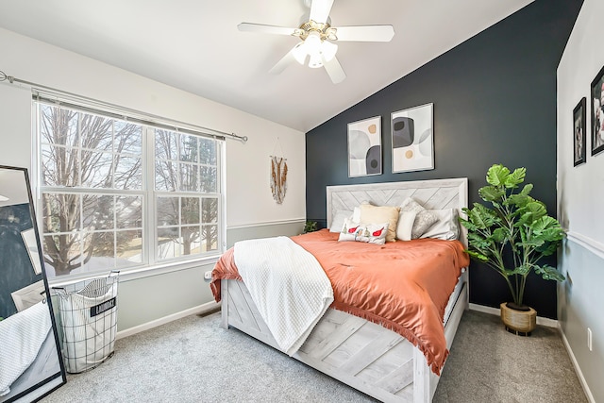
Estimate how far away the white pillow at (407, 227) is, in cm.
292.2
